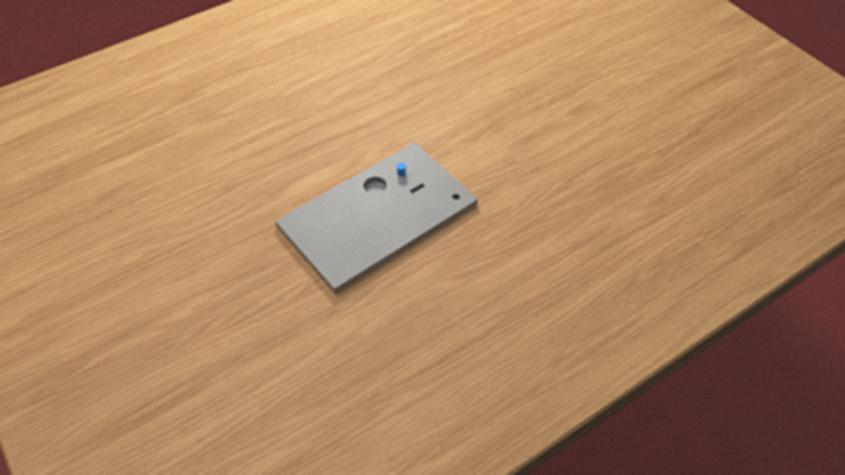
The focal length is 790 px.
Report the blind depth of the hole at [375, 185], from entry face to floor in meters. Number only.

0.008

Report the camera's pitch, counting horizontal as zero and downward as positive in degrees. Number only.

52

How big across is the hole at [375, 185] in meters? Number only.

0.020

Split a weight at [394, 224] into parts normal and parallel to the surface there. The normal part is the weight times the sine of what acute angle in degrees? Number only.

90

